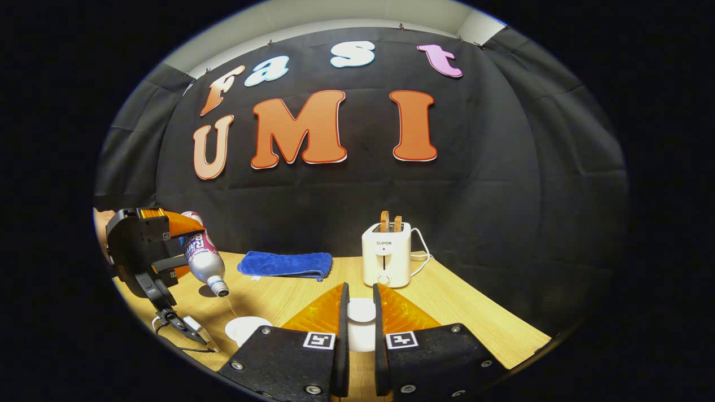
[request] Depth of the surface at (480,225) from the viewer in centimetres? No need to be exact.
[reply] Relative to the camera, the surface at (480,225) sits at a depth of 52 cm.
[request] Report the depth value at the surface at (506,207). Report lengths in centimetres. No need to be exact.
[reply] The camera is separated from the surface at (506,207) by 43 cm.
[request] From the camera, how far is the surface at (398,204) in centimetres? No need to be exact.
[reply] Relative to the camera, the surface at (398,204) sits at a depth of 60 cm.
